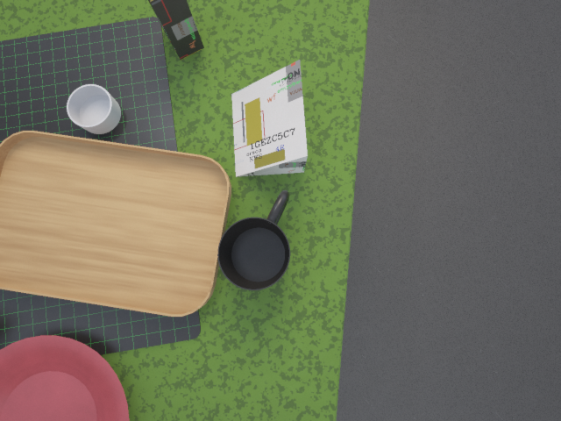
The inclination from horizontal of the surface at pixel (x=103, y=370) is 15°.
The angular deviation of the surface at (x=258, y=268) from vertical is 90°.
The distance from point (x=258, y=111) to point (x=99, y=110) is 0.19 meters.
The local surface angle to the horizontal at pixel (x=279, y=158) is 39°.
